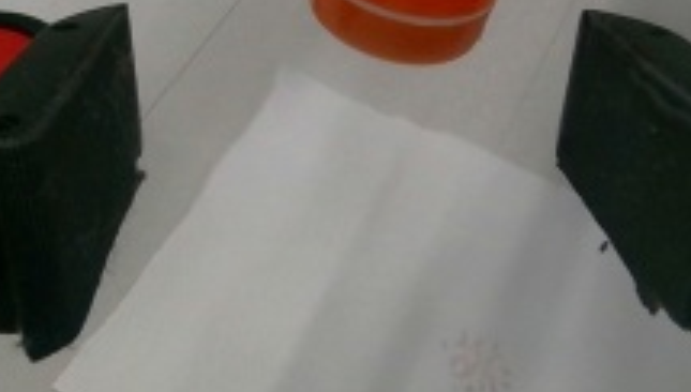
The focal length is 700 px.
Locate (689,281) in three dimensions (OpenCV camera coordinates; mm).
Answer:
(39, 9, 83)

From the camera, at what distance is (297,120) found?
0.644 ft

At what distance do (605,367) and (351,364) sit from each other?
0.058 metres

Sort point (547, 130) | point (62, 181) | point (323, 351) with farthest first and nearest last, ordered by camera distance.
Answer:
1. point (547, 130)
2. point (323, 351)
3. point (62, 181)

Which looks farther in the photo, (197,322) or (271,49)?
(271,49)

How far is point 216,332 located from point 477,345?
0.061 meters

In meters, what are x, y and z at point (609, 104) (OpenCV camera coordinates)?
(0.035, -0.012, 0.093)

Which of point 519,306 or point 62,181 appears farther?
point 519,306

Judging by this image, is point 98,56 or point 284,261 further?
point 284,261

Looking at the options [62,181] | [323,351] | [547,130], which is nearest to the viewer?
[62,181]

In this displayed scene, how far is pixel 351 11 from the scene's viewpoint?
9.1 centimetres

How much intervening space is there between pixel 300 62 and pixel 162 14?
0.161 ft

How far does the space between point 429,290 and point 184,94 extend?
0.293ft

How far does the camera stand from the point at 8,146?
0.234ft

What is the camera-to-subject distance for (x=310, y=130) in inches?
7.68

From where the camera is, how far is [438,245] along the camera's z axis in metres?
0.179

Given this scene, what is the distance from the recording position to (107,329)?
0.170 metres

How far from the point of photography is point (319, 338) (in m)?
0.169

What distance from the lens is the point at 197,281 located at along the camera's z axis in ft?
0.576

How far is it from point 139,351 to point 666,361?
0.399ft

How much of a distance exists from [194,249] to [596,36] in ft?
0.384

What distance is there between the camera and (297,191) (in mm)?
187

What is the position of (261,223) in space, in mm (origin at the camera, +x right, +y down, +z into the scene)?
(-22, 7, 182)
